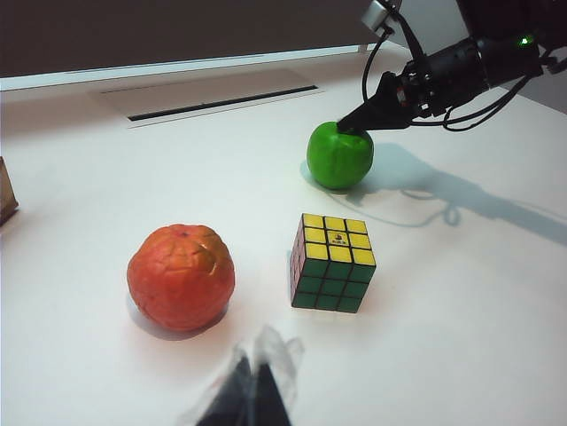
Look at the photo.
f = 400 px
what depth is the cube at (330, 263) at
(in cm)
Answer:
30.8 cm
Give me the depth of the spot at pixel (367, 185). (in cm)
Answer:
51.8 cm
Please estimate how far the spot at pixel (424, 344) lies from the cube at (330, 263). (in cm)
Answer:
11.0 cm
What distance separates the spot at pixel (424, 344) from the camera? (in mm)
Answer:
334 mm
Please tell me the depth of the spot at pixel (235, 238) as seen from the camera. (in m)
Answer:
0.391 m
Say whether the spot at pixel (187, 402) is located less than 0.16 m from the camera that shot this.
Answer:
no
